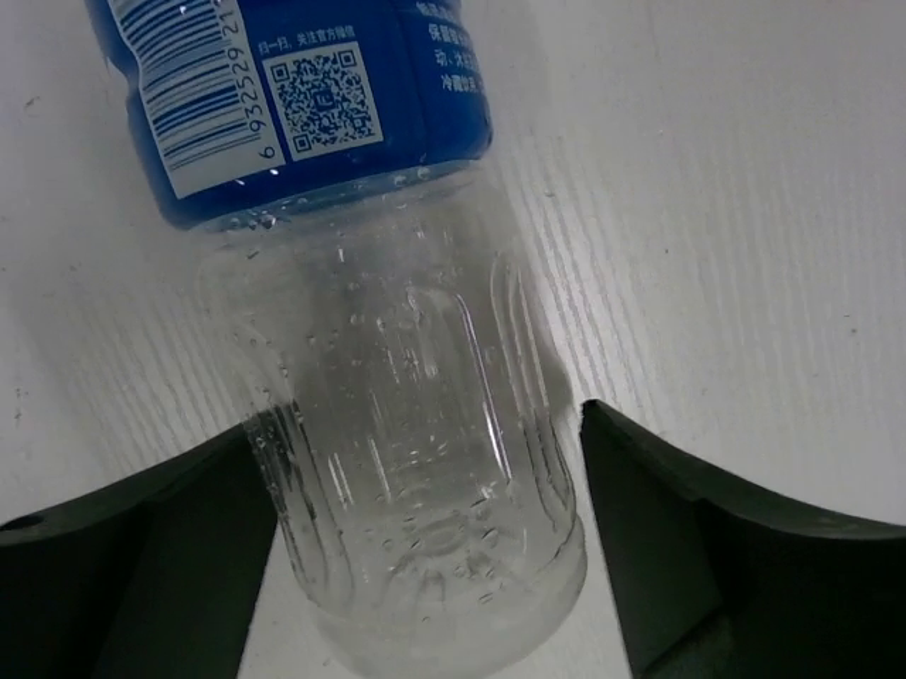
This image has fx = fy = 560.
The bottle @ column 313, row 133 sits 8.6 centimetres from the gripper's fingertips.
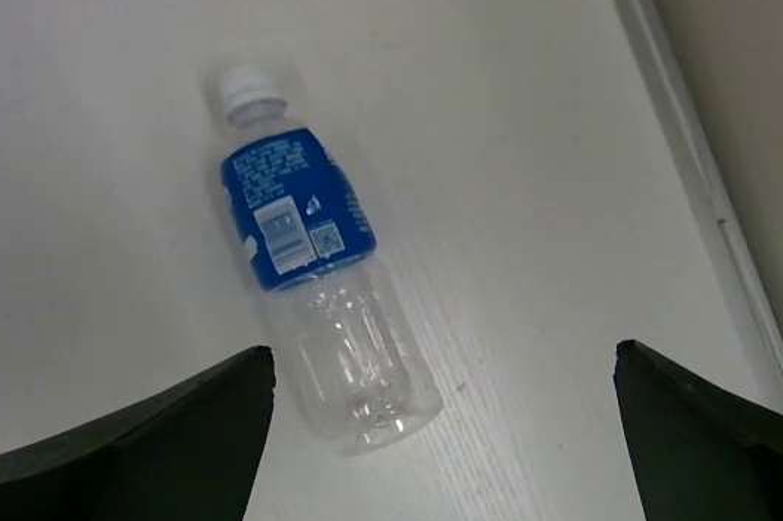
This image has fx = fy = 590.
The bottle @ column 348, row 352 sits 20.8 centimetres from the gripper's fingertips.
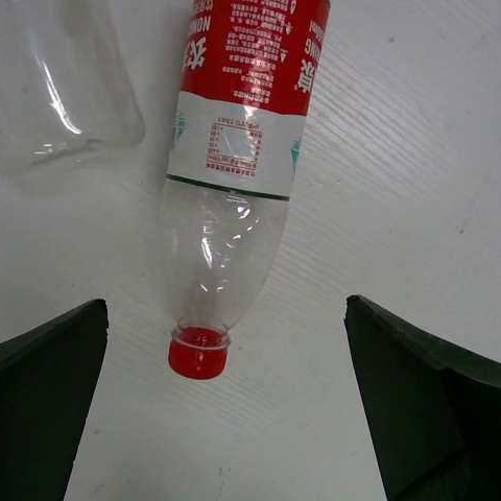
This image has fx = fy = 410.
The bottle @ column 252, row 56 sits 10.2 centimetres from the gripper's fingertips.
